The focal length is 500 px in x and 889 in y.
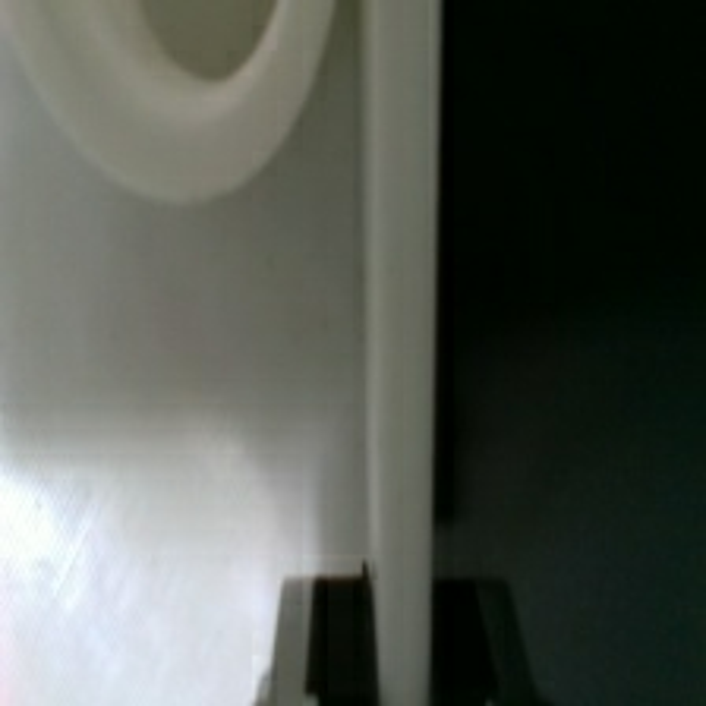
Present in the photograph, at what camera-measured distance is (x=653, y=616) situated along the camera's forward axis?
12.4cm
